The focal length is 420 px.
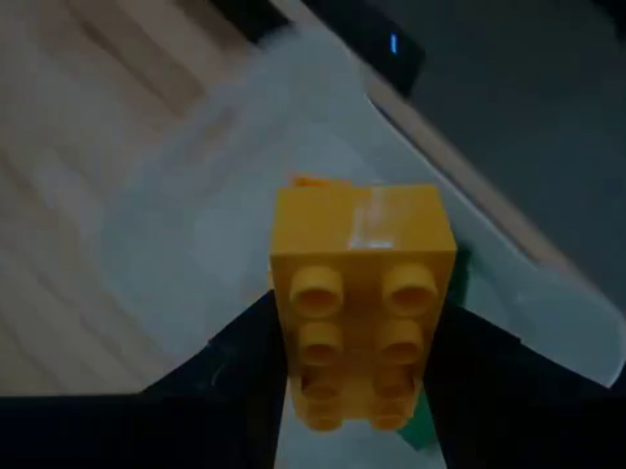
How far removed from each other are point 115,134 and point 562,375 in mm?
266

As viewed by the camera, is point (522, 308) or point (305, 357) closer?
point (305, 357)

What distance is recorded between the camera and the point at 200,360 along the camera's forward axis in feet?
0.224

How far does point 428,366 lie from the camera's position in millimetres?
91

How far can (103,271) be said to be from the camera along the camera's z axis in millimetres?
250

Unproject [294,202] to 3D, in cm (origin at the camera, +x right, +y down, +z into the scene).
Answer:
(-0.4, -0.6, 8.2)

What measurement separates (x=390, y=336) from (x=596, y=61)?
129.3 cm

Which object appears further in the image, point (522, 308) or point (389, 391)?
point (522, 308)

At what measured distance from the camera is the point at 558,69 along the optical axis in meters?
1.057

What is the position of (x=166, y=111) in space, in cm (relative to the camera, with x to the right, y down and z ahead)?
(-9.1, -7.6, 26.2)

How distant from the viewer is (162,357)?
246mm

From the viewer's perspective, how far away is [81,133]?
259mm

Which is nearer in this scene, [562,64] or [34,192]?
[34,192]

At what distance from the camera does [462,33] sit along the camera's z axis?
41.40 inches

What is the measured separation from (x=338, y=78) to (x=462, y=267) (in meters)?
0.119

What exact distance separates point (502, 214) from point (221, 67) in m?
0.198

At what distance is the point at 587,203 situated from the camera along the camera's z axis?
39.72 inches

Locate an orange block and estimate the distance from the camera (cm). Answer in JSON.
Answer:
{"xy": [364, 301], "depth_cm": 7.9}
